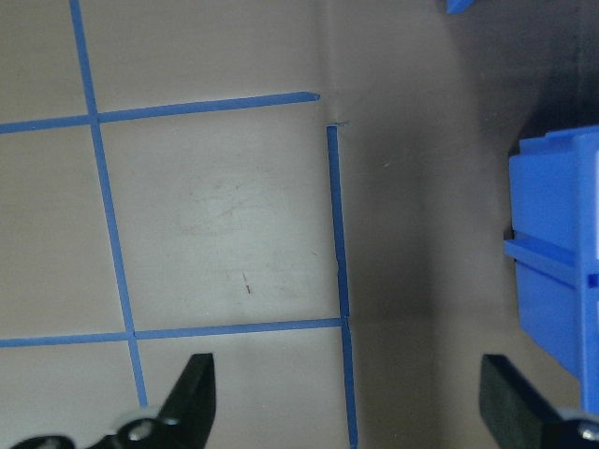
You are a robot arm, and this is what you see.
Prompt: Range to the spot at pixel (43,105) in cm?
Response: 43.8 centimetres

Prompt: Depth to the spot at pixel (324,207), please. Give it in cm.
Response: 44.3 centimetres

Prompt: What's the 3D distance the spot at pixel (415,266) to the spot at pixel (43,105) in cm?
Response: 41.4 centimetres

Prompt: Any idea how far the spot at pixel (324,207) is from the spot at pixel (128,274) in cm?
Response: 22.4 centimetres

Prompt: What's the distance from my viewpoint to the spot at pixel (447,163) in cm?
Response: 42.8 centimetres

